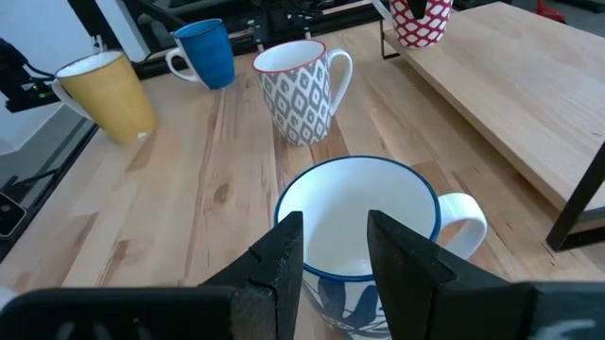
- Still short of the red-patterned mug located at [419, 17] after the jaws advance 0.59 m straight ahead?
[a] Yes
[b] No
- b
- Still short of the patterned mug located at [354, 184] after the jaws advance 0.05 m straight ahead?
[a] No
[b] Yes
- b
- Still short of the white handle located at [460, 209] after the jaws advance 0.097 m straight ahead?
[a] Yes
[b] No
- b
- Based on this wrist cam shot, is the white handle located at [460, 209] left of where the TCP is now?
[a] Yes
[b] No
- b
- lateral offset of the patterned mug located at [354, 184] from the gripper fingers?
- Right by 17 mm.
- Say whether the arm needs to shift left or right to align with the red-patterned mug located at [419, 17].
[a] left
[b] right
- b
